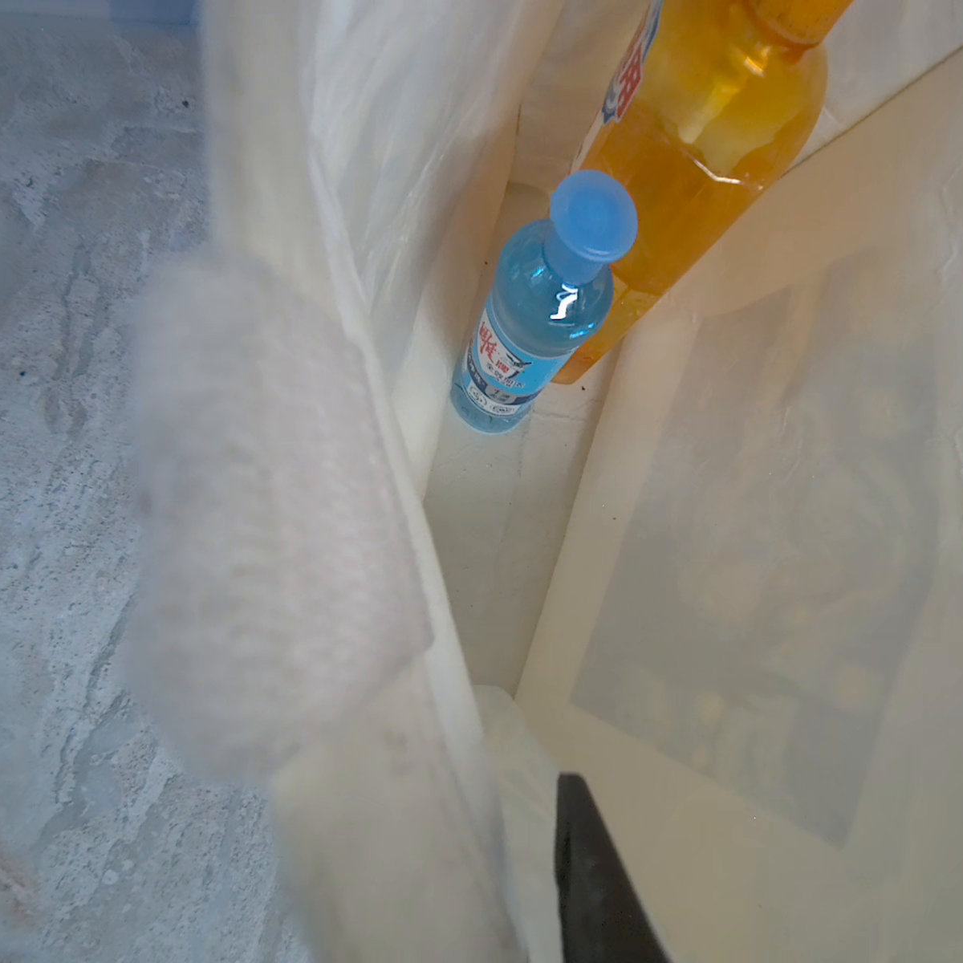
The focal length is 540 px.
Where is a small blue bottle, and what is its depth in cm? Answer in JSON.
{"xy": [550, 295], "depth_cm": 20.7}
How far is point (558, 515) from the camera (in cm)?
33.4
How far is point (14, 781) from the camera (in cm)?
24.6
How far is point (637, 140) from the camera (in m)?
0.189
